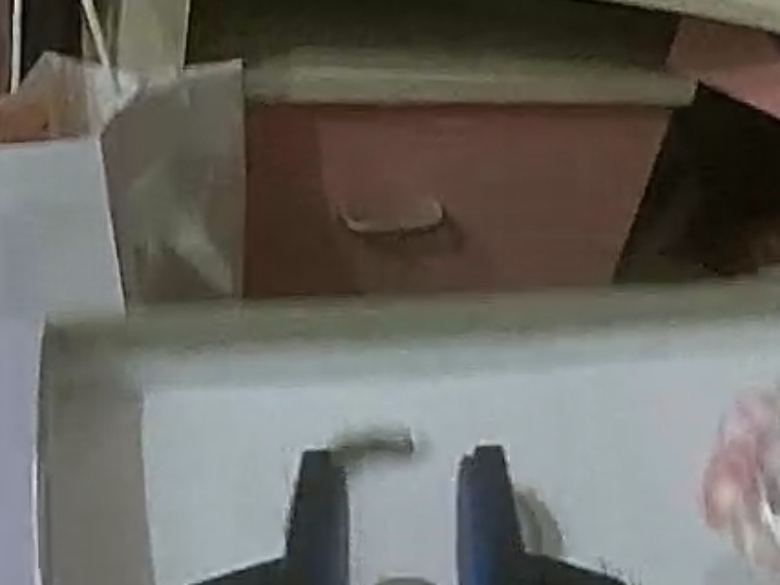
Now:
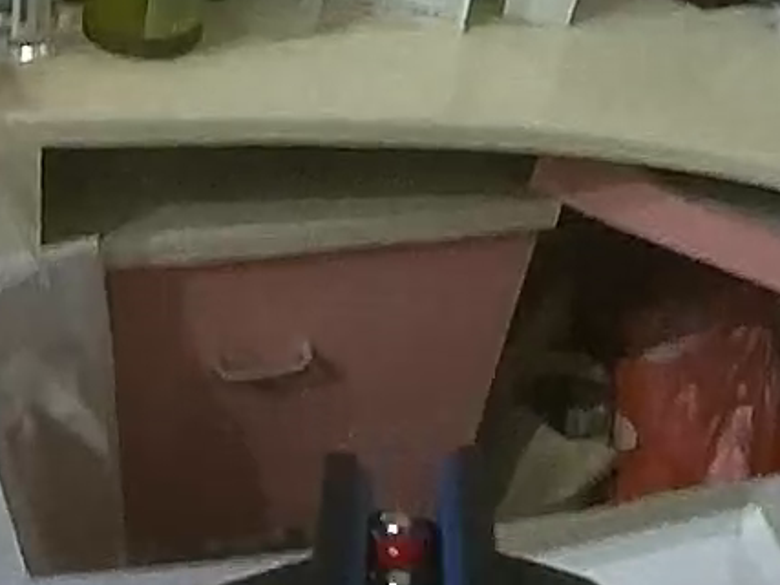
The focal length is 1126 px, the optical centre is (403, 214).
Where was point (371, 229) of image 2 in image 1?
[510, 86]
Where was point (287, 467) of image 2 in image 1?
hidden
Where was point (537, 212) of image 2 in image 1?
[673, 88]
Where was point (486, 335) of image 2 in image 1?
[614, 214]
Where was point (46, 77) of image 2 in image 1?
out of view
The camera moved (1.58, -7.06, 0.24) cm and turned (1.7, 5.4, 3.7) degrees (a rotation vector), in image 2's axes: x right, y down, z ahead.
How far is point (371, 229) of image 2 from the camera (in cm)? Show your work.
In image 1: (510, 86)
Lens distortion: small
Corrected for the turn = (510, 86) rotated by (-1.7, -5.4, -3.7) degrees = (396, 117)
Parallax in y = 117 - 229 = -112 px
Pixels from centre = 117 - 214 = -97 px
Depth = (focal length · move down - pixels from centre · move ahead) / parallax = (1126 · (-7.06) - (-97) · 0.24) / (-112) = (-7949.56 - (-23.28)) / (-112) = -7926.28 / (-112) = 70.8 cm
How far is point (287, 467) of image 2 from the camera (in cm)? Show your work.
In image 1: hidden, so can't triangulate
Depth ≈ 81.3 cm
